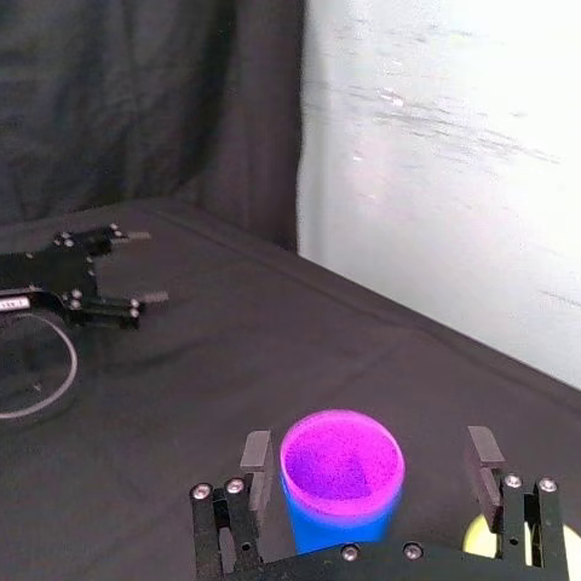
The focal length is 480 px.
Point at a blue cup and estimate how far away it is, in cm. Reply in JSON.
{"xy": [340, 460], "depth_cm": 28.1}
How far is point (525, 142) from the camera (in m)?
0.662
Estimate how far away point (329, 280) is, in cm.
61.8
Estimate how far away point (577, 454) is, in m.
0.381
